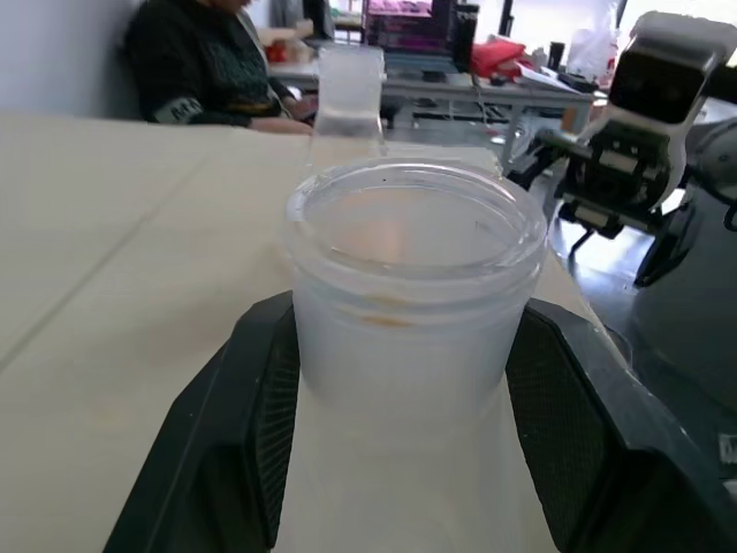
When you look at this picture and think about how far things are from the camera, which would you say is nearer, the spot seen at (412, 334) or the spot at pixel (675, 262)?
the spot seen at (412, 334)
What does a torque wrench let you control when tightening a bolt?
The tightening torque
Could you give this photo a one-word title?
Grasp
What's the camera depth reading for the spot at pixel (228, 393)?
0.063 meters
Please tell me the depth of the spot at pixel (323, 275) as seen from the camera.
0.075 meters
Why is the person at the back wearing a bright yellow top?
The person's top is actually dark, not bright yellow.
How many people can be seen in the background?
Just one
